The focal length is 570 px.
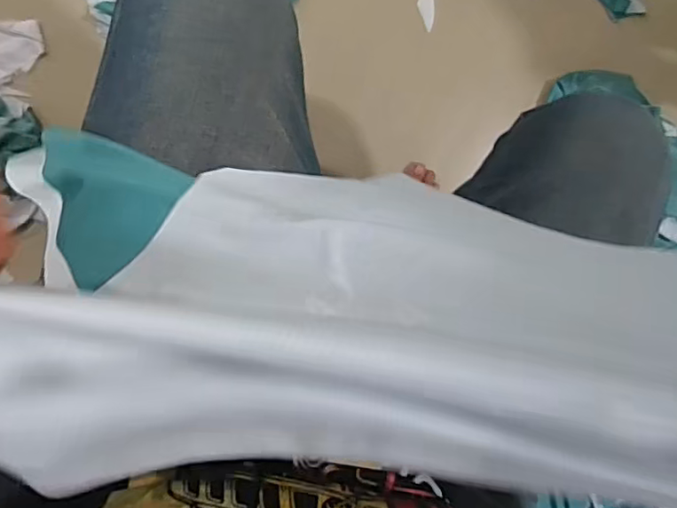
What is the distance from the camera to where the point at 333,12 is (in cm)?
94.8

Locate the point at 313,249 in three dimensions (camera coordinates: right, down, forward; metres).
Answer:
(-0.016, -0.005, 0.381)

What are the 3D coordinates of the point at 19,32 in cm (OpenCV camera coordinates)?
(-48.8, -34.2, 86.5)

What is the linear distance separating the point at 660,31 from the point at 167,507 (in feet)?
3.903

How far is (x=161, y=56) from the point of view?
399 mm

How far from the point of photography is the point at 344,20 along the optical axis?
952 mm

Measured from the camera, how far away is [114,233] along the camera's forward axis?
0.399m

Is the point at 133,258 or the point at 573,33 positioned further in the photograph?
the point at 573,33

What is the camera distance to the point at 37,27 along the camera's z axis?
0.872 m

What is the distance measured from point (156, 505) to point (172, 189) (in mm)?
189

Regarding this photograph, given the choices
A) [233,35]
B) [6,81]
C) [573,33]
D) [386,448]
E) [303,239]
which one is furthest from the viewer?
[573,33]

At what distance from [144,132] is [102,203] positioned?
0.057 metres

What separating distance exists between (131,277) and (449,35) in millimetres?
751

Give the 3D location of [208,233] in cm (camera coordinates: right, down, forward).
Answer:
(-8.8, -1.6, 39.5)

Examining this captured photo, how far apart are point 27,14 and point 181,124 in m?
0.657

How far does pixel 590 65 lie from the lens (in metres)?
0.981

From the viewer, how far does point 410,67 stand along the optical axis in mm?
965

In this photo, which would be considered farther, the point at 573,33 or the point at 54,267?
the point at 573,33

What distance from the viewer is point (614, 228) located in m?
0.465

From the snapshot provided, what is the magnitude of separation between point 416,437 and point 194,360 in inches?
3.20

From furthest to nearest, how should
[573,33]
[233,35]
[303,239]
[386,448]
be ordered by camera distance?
[573,33] > [233,35] > [303,239] > [386,448]

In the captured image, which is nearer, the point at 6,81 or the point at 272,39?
the point at 272,39

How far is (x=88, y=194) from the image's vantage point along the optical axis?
403 mm
